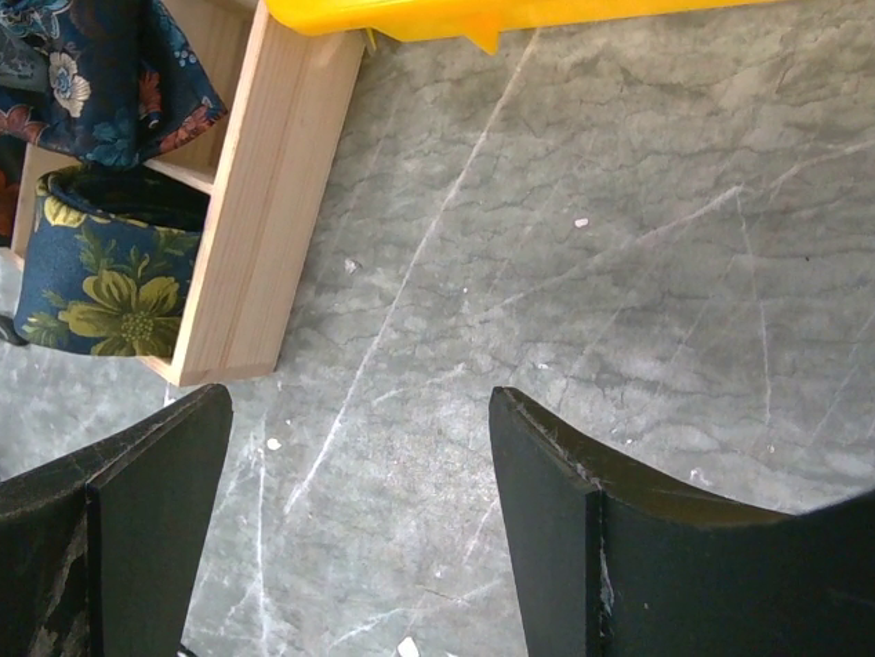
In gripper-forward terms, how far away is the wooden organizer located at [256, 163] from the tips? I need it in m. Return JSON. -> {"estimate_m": 0.114}
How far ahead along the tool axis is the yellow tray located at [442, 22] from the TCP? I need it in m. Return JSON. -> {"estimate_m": 0.125}
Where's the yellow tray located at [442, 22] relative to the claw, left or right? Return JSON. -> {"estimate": "right"}
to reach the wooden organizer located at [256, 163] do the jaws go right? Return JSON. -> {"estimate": false}
